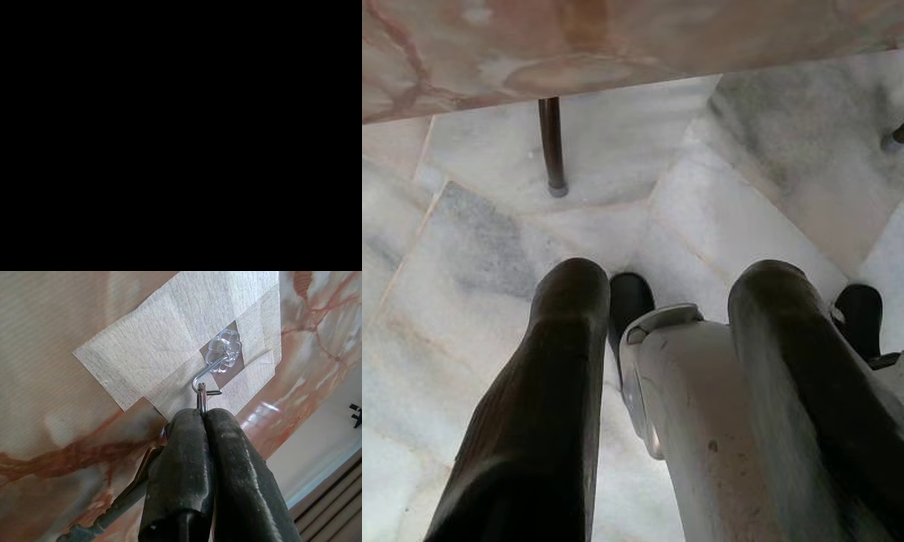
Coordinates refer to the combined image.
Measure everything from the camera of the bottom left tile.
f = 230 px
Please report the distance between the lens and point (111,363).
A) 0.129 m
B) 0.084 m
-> B) 0.084 m
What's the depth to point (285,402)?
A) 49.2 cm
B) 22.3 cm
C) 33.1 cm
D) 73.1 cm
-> B) 22.3 cm
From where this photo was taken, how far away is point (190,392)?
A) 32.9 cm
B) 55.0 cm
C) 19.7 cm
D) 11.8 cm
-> D) 11.8 cm
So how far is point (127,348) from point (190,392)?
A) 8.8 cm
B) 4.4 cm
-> B) 4.4 cm
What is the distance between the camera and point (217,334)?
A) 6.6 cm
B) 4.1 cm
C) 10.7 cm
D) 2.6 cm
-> C) 10.7 cm
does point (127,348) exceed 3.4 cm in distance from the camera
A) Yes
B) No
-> A) Yes
